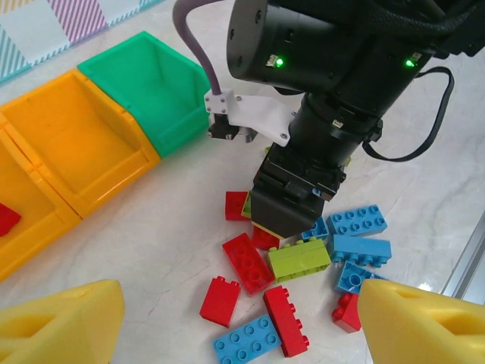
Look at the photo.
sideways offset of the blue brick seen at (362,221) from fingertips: 0.151 m right
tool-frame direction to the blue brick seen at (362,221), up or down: Down
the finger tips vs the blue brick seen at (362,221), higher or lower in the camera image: Lower
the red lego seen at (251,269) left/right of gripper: Right
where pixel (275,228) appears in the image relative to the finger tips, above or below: Above
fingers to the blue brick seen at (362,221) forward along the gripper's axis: 0.234 m
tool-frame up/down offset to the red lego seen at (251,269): 0.156 m down
